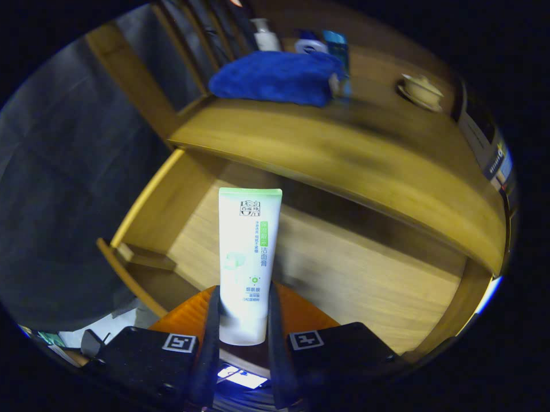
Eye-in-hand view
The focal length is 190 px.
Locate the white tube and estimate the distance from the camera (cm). x=248, y=252, 11cm
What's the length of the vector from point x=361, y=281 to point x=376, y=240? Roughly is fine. 7cm.
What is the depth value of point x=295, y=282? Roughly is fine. 23cm.
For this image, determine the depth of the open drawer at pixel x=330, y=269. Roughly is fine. 23cm.
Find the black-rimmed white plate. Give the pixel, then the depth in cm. No black-rimmed white plate visible.
